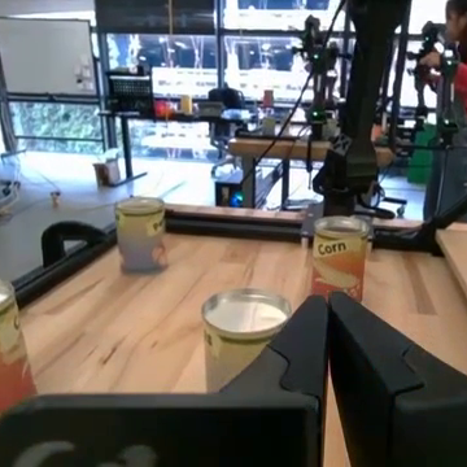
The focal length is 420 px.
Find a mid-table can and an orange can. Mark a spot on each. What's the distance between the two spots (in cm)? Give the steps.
Mid-table can: pixel (139, 212), depth ≈ 56.1 cm
Orange can: pixel (340, 238), depth ≈ 48.7 cm
Gap across the image ≈ 26.1 cm
Depth gap = 56.1 - 48.7 = 7.4 cm
Distance = sqrt(gap across the image^2 + depth gap^2) = sqrt(26.1^2 + 7.4^2) = 27.1 cm
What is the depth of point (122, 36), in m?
4.105
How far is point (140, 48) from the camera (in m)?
4.122
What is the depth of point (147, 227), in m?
0.568
